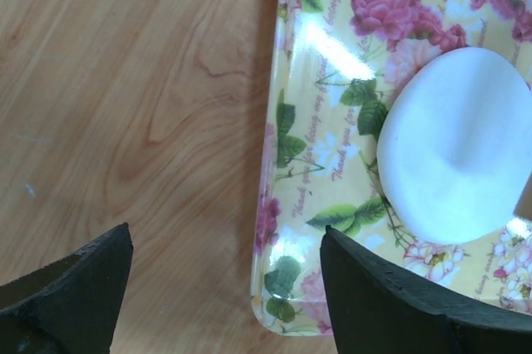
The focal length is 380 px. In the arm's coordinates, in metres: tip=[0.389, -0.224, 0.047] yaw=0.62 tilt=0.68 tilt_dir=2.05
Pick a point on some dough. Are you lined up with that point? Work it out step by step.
Dough: pixel (465, 131)
Spot straight below the gripper: (217, 211)
Gap right in the image ≈ 0.117 m
Gap up in the image ≈ 0.040 m
Image right, in the arm's axes = (cos(yaw), sin(yaw)) = (cos(0.62), sin(0.62)) = (0.814, 0.581)
Image up, in the arm's axes = (-sin(yaw), cos(yaw)) = (-0.581, 0.814)
Move = gap right · image right + gap up · image up = 0.117 · (0.814, 0.581) + 0.040 · (-0.581, 0.814) = (0.072, 0.101) m
New position = tip + move = (0.389, -0.224) + (0.072, 0.101) = (0.461, -0.123) m
Length of the move = √(0.072² + 0.101²) = 0.124 m
Lined up (within 0.02 m)? 0.124 ≥ 0.02, so no
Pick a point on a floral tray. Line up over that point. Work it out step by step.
Floral tray: pixel (367, 27)
Spot straight below the gripper: (217, 211)
Gap right in the image ≈ 0.065 m
Gap up in the image ≈ 0.086 m
Image right, in the arm's axes = (cos(yaw), sin(yaw)) = (cos(0.62), sin(0.62)) = (0.814, 0.581)
Image up, in the arm's axes = (-sin(yaw), cos(yaw)) = (-0.581, 0.814)
Move = gap right · image right + gap up · image up = 0.065 · (0.814, 0.581) + 0.086 · (-0.581, 0.814) = (0.003, 0.108) m
New position = tip + move = (0.389, -0.224) + (0.003, 0.108) = (0.392, -0.116) m
Length of the move = √(0.003² + 0.108²) = 0.108 m
Lined up already (within 0.02 m)? 0.108 ≥ 0.02, so no
